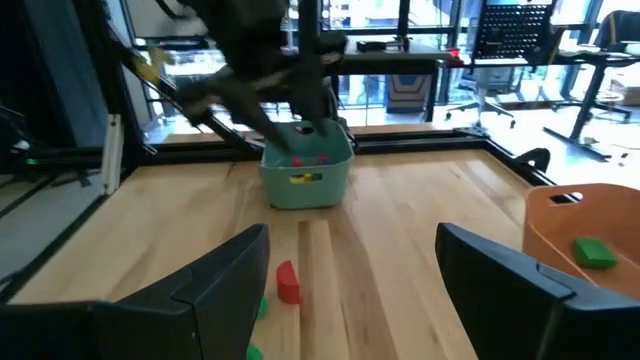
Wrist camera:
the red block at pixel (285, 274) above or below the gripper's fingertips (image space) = below
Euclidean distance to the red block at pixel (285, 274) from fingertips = 25.4 centimeters
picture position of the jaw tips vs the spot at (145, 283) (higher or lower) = higher
